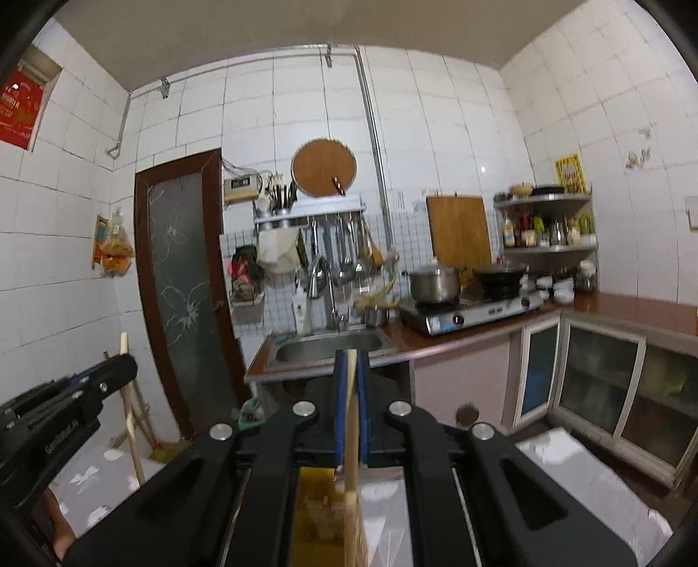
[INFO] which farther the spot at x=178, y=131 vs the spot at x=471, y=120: the spot at x=471, y=120
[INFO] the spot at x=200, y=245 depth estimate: 4.5 feet
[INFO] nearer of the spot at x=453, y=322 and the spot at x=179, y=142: the spot at x=453, y=322
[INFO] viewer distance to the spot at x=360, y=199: 4.7 feet
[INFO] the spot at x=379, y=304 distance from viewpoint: 4.8 feet
